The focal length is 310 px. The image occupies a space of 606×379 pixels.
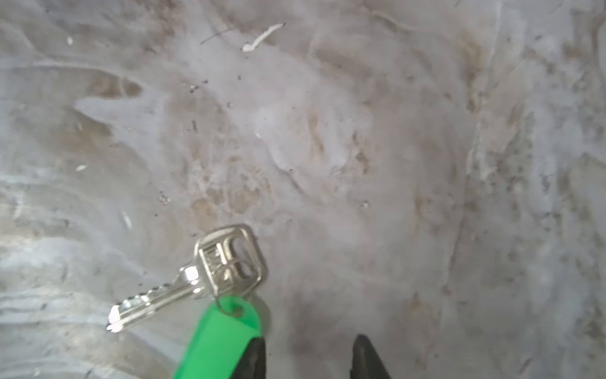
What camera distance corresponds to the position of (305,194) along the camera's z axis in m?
0.123

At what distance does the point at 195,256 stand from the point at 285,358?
5.0 centimetres

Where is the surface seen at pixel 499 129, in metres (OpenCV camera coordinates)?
(0.092, -0.026, 0.142)

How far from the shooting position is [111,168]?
0.355 ft

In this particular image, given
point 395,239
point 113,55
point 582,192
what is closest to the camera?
point 113,55

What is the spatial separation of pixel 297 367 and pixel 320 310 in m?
0.021

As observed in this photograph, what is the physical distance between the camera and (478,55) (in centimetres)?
14.0

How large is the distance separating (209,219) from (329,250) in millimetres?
47

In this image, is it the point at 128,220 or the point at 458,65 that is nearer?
the point at 128,220

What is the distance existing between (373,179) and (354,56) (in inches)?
1.90

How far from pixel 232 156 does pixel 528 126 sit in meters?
0.138

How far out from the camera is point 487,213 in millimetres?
141

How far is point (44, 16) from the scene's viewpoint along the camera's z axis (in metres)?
0.103

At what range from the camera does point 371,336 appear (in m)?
0.129

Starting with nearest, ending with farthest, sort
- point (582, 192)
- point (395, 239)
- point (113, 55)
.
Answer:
point (113, 55)
point (395, 239)
point (582, 192)

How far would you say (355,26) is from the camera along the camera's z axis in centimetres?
12.7

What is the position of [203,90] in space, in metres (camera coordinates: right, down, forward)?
(-0.037, -0.034, 0.114)

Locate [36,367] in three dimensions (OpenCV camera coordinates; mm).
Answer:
(-86, 53, 105)

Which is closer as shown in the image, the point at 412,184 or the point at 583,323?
the point at 412,184

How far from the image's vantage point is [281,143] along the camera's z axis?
4.75 inches

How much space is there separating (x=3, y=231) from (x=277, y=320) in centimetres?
9.4

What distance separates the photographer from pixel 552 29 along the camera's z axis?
149 mm

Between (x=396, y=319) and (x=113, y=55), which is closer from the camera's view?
(x=113, y=55)
